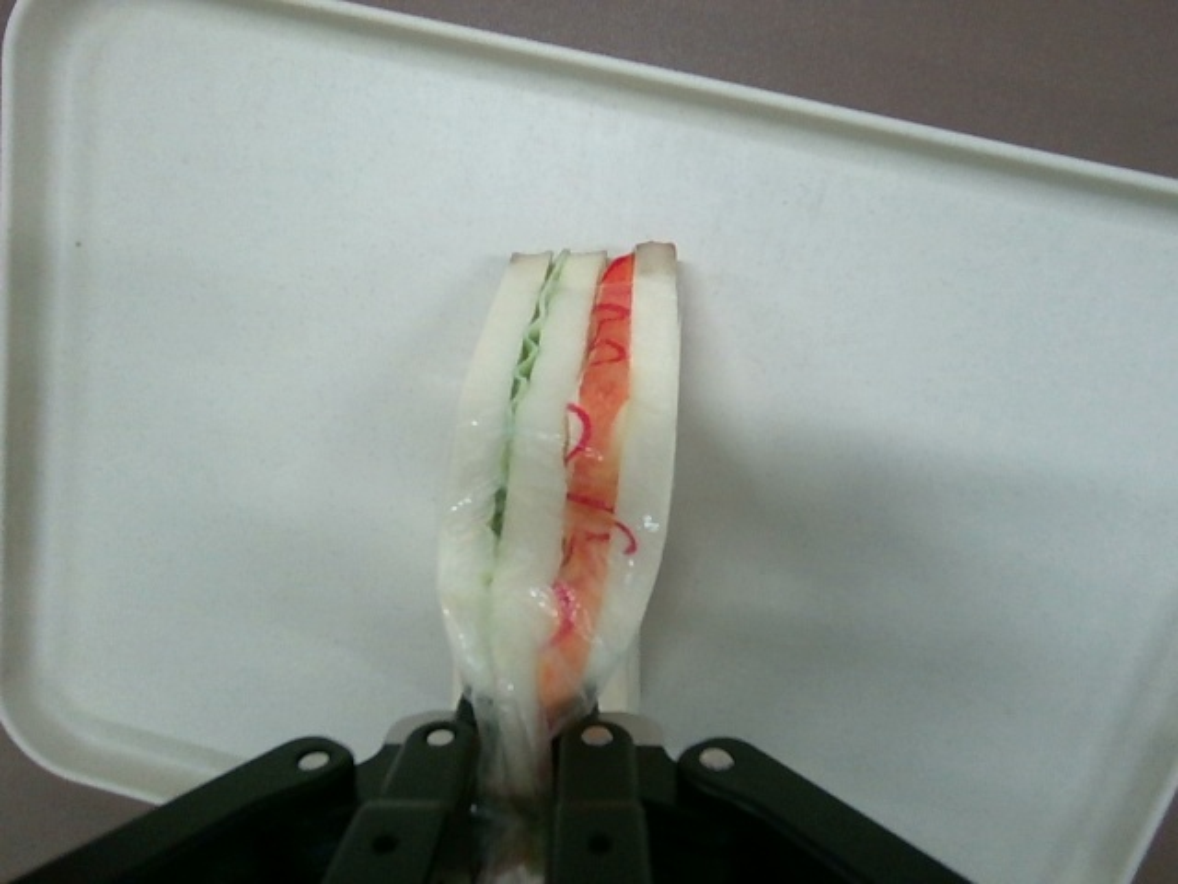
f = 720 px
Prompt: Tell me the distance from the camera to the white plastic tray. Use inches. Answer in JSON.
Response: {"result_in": 8.4}

